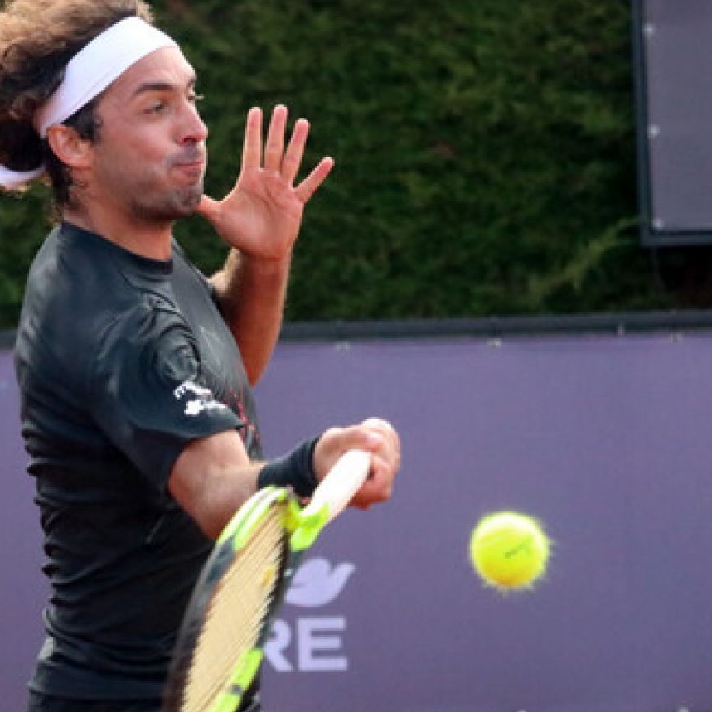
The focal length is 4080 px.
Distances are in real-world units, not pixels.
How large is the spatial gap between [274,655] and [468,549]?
2.46ft

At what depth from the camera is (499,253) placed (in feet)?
54.8

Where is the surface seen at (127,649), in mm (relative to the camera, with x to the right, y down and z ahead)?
(-348, 447, 6212)

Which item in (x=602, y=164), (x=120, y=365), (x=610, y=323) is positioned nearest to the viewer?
(x=120, y=365)

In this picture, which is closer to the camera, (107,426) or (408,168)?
(107,426)

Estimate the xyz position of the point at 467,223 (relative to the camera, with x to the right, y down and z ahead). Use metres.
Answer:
(0.46, -0.54, 16.69)

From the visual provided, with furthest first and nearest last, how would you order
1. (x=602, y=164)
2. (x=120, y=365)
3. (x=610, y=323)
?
(x=602, y=164), (x=610, y=323), (x=120, y=365)

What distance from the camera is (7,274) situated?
16.9 m

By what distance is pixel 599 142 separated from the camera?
16587mm

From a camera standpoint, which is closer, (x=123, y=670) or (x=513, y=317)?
(x=123, y=670)

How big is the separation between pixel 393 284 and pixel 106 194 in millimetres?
10276

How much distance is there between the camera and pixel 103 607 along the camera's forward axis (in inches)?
244

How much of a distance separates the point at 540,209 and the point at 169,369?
10964 millimetres

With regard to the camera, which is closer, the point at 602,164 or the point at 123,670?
the point at 123,670

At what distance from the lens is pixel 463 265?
16.7 m

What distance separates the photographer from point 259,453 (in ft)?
21.9

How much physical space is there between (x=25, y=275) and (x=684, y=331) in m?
3.83

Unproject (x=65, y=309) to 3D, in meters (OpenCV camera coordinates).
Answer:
(-0.43, -0.07, 6.06)

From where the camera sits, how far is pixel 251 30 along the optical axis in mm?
16688

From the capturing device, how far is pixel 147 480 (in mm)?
6060

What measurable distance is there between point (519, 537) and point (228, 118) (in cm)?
627

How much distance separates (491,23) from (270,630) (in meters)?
11.0

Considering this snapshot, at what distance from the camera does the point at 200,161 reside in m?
6.48
